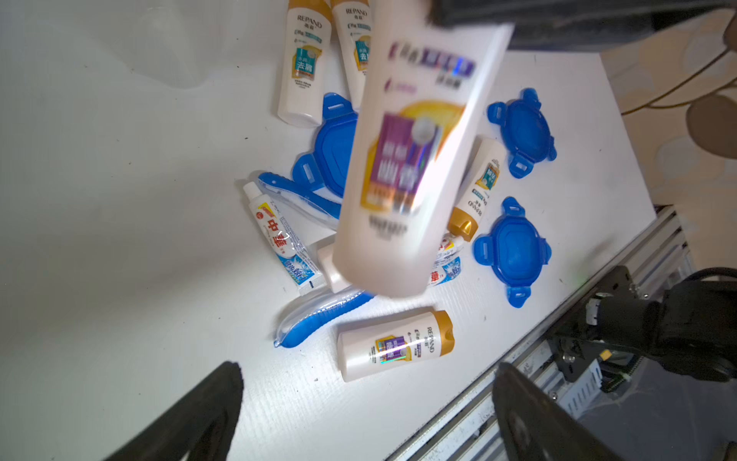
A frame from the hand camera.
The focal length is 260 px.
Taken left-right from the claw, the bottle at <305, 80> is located 5.6 cm to the left.
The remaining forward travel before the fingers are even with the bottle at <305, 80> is 20.5 cm.
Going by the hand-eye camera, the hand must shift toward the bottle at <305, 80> up.
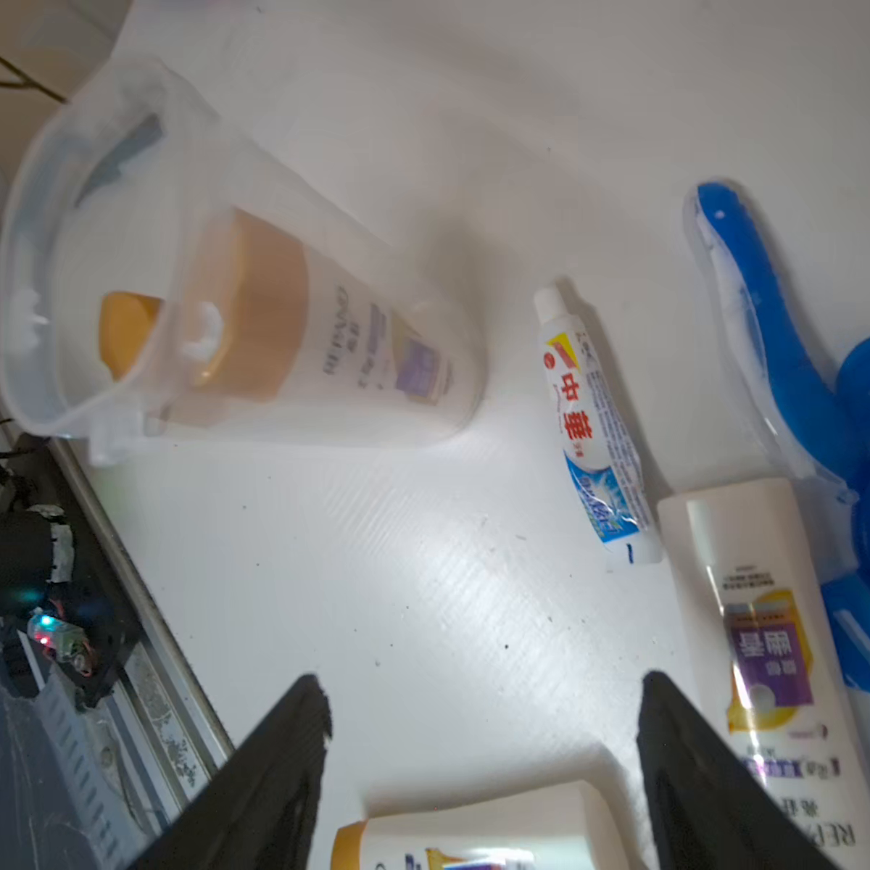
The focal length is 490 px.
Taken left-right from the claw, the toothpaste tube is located 4.5 cm to the right.
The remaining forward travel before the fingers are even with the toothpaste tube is 9.5 cm.
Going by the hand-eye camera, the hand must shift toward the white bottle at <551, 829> down.
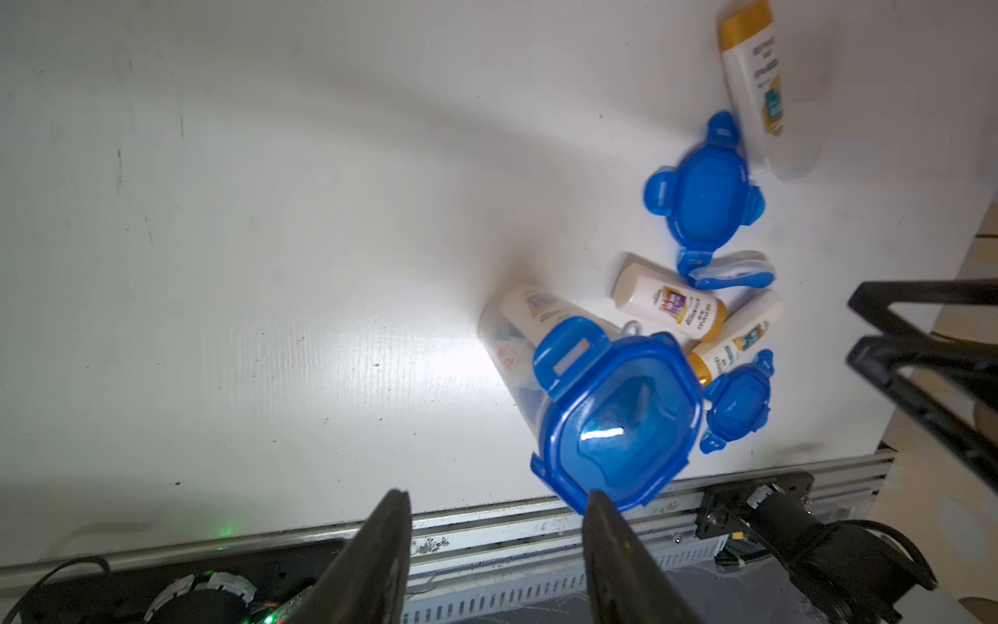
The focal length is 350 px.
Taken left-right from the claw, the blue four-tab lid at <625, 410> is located 5.8 cm to the right.
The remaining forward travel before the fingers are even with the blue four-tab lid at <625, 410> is 5.9 cm.
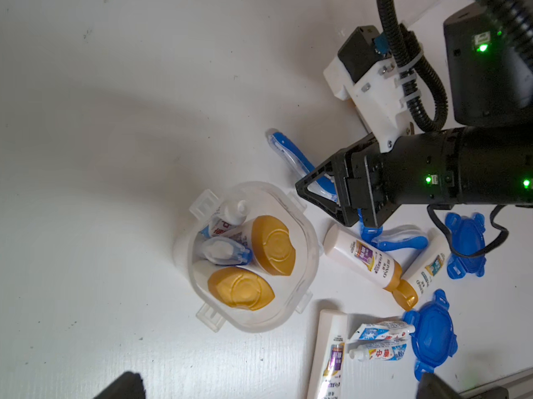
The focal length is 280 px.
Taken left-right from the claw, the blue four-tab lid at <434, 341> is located 23.1 cm to the right.
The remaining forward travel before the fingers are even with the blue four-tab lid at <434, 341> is 23.6 cm.
